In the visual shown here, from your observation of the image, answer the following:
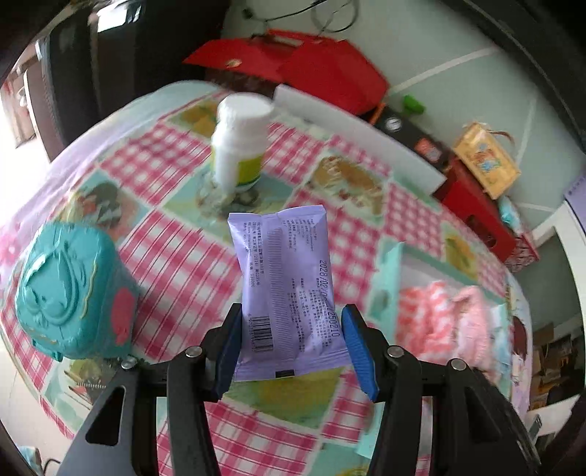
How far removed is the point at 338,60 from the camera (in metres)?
0.345

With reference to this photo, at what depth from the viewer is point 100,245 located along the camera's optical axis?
0.094 m

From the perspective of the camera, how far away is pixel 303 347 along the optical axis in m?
0.108

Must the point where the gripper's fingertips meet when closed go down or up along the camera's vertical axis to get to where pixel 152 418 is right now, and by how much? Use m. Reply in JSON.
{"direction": "down", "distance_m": 0.023}

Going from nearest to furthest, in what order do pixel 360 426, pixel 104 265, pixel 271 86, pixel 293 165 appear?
1. pixel 104 265
2. pixel 360 426
3. pixel 293 165
4. pixel 271 86

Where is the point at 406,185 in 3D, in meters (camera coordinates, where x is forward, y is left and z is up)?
(0.357, -0.207, 0.121)

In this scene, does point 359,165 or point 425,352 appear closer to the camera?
point 425,352

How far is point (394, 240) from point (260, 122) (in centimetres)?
21.9

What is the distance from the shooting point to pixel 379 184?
1.081 ft

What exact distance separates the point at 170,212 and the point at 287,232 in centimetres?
15.5

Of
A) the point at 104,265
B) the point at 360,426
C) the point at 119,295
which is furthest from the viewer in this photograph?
the point at 360,426

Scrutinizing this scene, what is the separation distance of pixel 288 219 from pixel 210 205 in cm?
13.7

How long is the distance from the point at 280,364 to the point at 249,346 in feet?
0.060

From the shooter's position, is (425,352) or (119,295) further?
(425,352)

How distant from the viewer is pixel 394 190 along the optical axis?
33.6cm

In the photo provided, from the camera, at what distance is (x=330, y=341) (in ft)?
0.359

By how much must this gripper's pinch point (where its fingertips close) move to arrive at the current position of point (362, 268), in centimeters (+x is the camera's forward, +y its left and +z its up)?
(11.2, -7.9, 1.7)

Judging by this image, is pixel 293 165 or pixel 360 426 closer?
pixel 360 426

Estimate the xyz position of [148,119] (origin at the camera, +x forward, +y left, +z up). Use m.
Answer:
(0.262, 0.234, 0.216)

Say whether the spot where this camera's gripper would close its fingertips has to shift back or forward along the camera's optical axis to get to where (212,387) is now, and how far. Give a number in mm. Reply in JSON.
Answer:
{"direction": "back", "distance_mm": 70}

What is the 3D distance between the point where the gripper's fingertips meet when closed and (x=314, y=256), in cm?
3.6

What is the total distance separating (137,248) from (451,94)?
82.2 centimetres

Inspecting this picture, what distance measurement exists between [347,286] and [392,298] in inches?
1.88

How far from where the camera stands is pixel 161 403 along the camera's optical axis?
12.6cm

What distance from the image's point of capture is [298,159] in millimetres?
303

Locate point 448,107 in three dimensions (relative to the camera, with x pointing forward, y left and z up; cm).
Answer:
(45.6, -48.0, 44.5)

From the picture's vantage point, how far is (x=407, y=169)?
400mm
